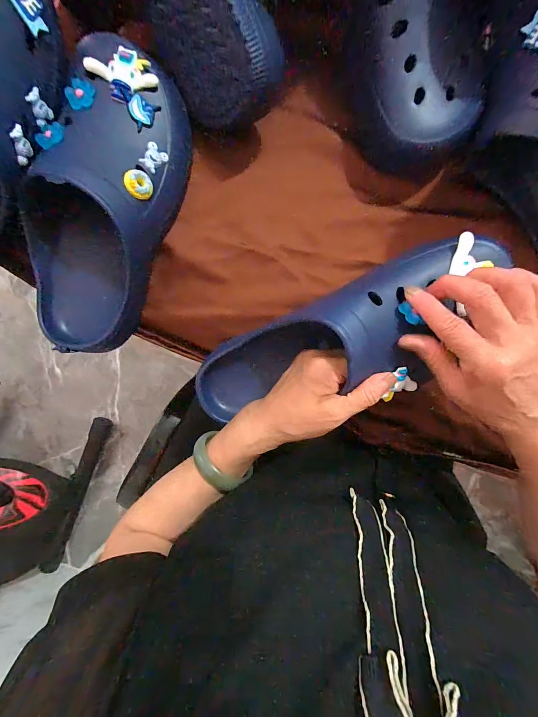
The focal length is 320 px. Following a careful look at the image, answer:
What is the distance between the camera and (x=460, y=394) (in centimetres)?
23.8

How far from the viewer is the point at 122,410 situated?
0.96m

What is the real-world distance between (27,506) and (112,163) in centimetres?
81.9

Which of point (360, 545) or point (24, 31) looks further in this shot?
point (24, 31)

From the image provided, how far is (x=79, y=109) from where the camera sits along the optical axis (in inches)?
10.80

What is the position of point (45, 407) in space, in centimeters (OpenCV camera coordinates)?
(-68.6, 15.1, 96.8)

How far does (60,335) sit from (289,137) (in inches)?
12.40

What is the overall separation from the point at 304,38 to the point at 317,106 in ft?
0.18

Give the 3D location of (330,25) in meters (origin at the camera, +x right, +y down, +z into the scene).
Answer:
(0.056, -0.307, 0.290)

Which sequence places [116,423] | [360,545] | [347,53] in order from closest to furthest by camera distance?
[360,545]
[347,53]
[116,423]

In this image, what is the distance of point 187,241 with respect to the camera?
0.34 meters

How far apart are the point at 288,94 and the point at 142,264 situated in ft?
0.76

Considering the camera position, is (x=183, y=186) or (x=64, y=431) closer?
(x=183, y=186)

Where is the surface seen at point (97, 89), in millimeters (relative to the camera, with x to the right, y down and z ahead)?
(-152, -238, 280)

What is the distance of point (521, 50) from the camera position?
0.26 meters

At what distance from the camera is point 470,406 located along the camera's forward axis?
9.41 inches

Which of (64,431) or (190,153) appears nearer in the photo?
(190,153)

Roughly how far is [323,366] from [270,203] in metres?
0.20

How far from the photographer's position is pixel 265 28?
0.963 ft

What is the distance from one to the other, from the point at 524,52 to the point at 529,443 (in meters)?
0.32

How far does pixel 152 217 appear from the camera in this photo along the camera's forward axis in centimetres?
29.2

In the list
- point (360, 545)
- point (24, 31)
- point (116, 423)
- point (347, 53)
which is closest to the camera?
point (360, 545)

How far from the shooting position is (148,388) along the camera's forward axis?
1.01 m
